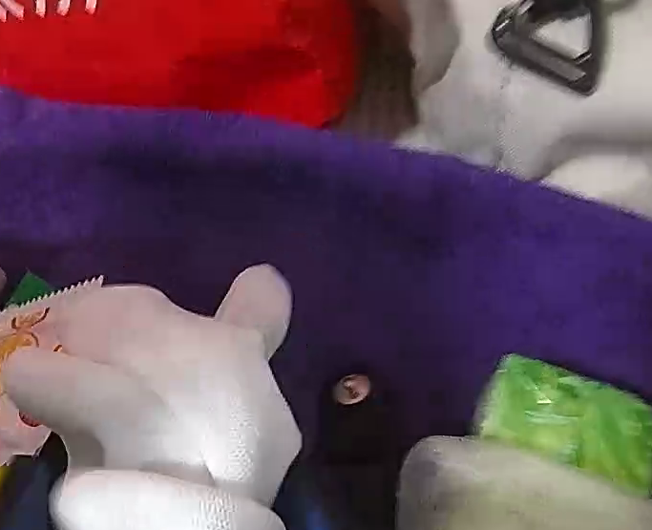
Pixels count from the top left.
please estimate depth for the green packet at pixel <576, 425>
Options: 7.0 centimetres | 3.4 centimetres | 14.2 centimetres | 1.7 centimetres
14.2 centimetres

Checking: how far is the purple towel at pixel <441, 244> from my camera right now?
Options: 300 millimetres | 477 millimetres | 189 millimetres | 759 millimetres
189 millimetres

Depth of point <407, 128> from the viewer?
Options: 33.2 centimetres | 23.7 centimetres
23.7 centimetres

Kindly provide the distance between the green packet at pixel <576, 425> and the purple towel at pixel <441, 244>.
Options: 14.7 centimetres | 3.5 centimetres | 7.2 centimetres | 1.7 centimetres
7.2 centimetres

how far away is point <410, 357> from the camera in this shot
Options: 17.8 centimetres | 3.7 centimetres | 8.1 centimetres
17.8 centimetres

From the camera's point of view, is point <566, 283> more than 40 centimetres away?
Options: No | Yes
No

